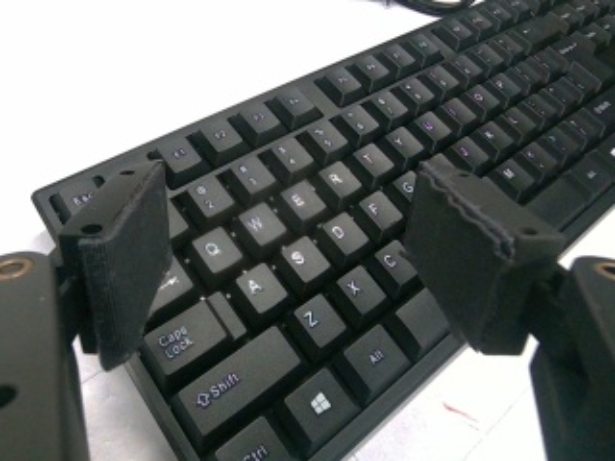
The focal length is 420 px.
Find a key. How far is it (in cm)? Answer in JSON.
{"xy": [229, 392], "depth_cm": 11.9}
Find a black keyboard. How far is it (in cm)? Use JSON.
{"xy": [298, 340], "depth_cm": 13.3}
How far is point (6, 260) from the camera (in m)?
0.08
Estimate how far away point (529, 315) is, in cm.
7.7
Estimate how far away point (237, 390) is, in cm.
12.0
